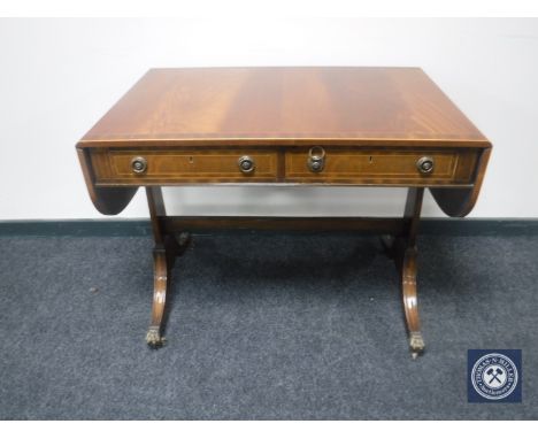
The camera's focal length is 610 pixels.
the sofa table span	3.1 feet
the sofa table depth value	4.6 feet
the table drawer at (379, 167) estimated length	1.4 feet
range to the curved leg at (409, 268)	6.0 feet
